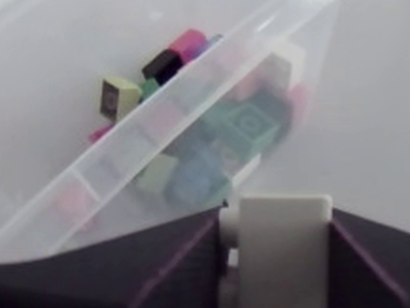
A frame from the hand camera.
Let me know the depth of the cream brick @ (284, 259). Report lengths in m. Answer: approx. 0.088m
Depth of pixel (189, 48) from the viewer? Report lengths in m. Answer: approx. 0.367m
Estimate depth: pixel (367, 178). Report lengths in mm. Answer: approx. 316mm
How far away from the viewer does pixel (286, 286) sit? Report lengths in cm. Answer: approx. 8.7cm
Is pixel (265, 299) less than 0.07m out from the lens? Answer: nope
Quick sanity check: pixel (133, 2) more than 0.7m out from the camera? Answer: nope
